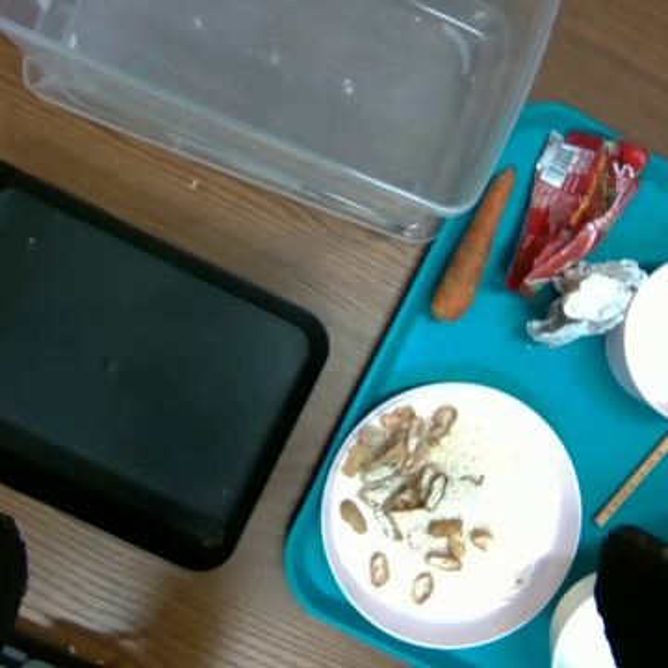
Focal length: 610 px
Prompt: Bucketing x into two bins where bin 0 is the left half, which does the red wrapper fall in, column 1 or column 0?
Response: column 1

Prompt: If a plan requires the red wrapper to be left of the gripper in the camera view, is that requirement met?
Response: no

